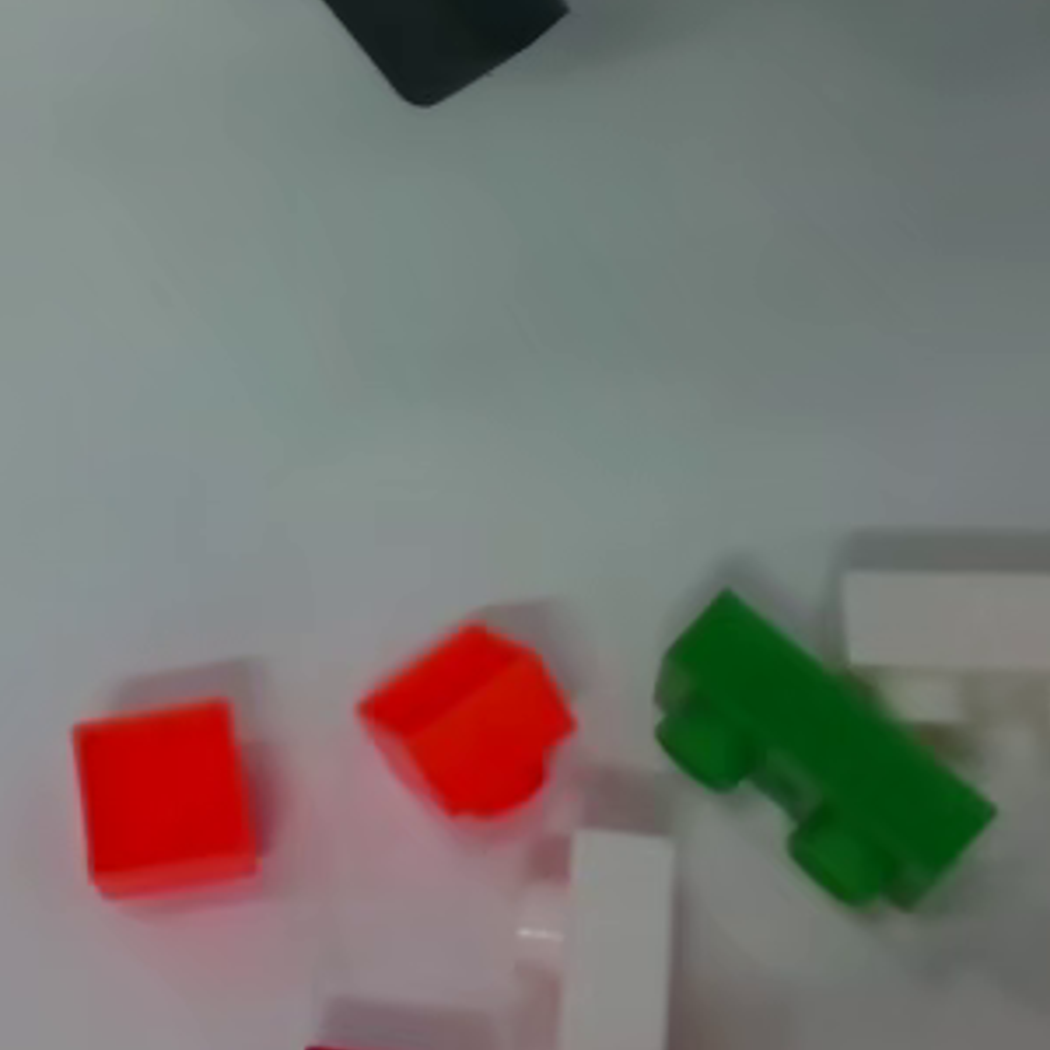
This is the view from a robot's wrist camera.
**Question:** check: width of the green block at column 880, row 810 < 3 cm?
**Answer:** yes

